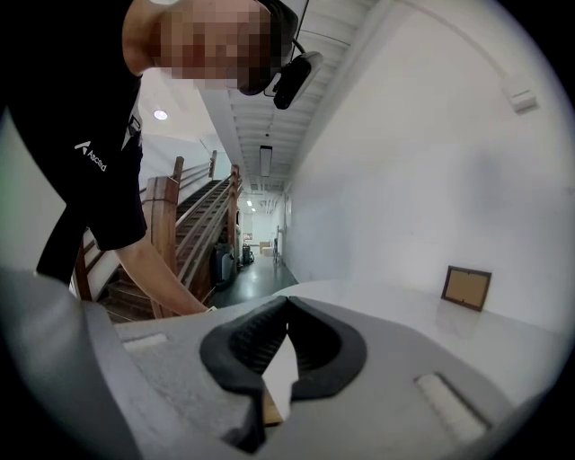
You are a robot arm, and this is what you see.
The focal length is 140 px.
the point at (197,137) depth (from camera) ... 3.0m
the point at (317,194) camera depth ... 1.6m
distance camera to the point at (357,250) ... 0.8m
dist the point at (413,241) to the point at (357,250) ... 0.4m
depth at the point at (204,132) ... 2.8m
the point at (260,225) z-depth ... 4.4m
